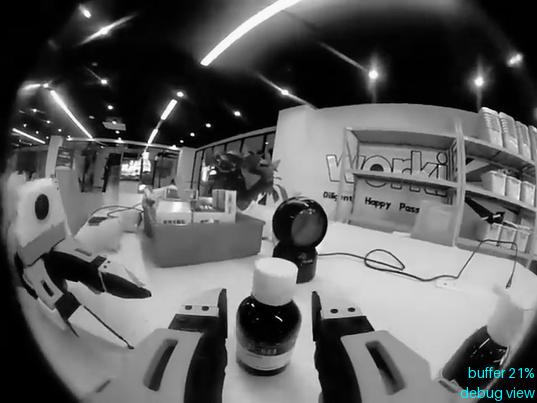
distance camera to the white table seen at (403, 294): 0.22 metres
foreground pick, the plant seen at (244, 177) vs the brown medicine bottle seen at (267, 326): the brown medicine bottle
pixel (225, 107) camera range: 3.67 metres
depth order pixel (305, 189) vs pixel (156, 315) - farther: pixel (305, 189)
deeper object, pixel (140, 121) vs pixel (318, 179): pixel (140, 121)
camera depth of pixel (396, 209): 2.04 metres
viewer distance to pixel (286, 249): 0.28 metres
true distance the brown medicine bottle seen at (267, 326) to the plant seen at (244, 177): 0.52 metres
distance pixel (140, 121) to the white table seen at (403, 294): 6.41 metres
